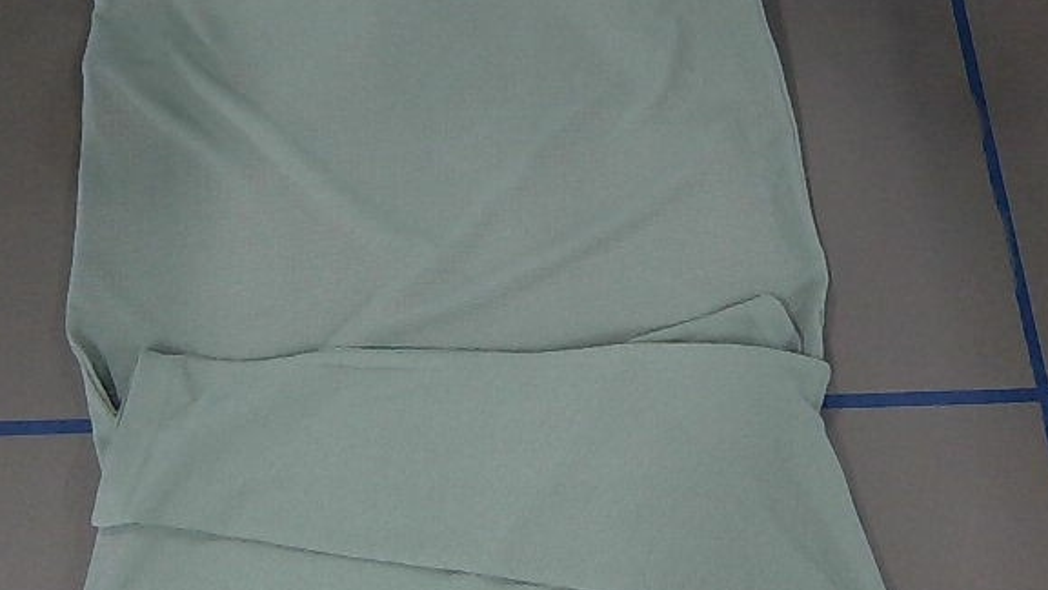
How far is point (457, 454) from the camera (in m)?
0.813
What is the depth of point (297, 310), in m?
0.855
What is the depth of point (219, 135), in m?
0.910
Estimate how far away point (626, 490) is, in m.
0.810
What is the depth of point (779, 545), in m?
0.801
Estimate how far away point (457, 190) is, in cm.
89.7
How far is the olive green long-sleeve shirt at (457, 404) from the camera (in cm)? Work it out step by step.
Opposite edges: (93, 404), (821, 404)
True span ≈ 47.1 cm
Span in pixels = 821 - 93 = 728 px
Focal length ≈ 1260 px
Distance = focal length · true span / span in pixels = 1260 · 47.1 / 728 = 81.5 cm
